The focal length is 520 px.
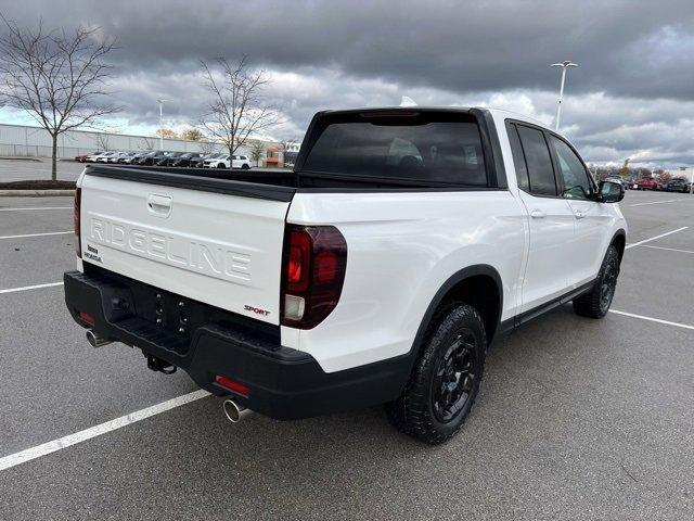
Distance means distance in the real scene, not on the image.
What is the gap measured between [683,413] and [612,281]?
2352 mm

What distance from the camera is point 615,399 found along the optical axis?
369cm

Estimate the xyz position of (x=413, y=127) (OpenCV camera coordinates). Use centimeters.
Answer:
(46, -92, 360)

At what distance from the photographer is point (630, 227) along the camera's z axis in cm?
1658

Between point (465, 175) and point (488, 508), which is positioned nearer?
point (488, 508)

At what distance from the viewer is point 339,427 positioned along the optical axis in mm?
3141

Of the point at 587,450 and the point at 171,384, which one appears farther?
the point at 171,384

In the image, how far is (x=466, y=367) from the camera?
10.1ft

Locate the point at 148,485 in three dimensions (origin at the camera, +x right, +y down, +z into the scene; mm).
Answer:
(-956, 1081, 2508)

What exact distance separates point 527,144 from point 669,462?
217 cm

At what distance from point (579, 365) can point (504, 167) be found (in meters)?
1.98

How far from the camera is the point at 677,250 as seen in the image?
1182cm

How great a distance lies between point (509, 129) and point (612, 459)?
2.10m

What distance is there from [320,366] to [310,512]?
0.77 m

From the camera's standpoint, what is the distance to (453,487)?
2.60 meters

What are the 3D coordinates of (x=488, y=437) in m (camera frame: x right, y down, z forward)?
(0.84, 1.05, 3.09)

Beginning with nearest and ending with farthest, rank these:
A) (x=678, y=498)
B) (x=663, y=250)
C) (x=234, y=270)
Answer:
(x=234, y=270) → (x=678, y=498) → (x=663, y=250)

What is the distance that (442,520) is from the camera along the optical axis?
2371 millimetres

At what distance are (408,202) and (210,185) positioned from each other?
2.91ft

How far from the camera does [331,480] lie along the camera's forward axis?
8.63ft

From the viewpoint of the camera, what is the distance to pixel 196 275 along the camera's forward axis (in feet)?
7.80

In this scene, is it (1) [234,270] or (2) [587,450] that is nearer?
(1) [234,270]

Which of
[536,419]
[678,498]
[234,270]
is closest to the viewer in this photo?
[234,270]
